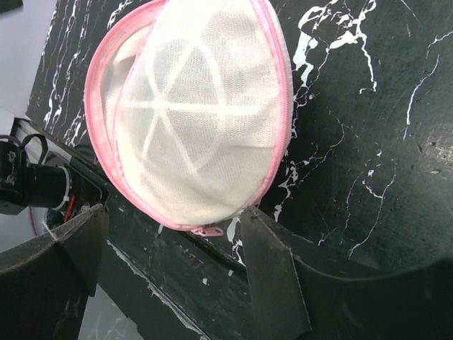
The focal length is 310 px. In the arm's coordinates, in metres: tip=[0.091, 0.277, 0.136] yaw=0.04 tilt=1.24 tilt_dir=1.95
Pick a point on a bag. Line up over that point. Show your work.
Bag: pixel (189, 83)
Where the gripper would land: (290, 225)
Gap right in the picture ≈ 0.001 m
Gap up in the picture ≈ 0.072 m
Picture right, in the arm's axes = (cos(yaw), sin(yaw)) = (cos(0.04), sin(0.04)) = (0.999, 0.040)
Picture up, in the arm's axes = (-sin(yaw), cos(yaw)) = (-0.040, 0.999)
Move = gap right × picture right + gap up × picture up = 0.001 × (0.999, 0.040) + 0.072 × (-0.040, 0.999) = (-0.002, 0.072) m
Target = tip + move = (0.091, 0.277) + (-0.002, 0.072) = (0.089, 0.349) m
Distance to move = √((-0.002)² + 0.072²) = 0.072 m
Lined up already (within 0.02 m)? 0.072 ≥ 0.02, so no
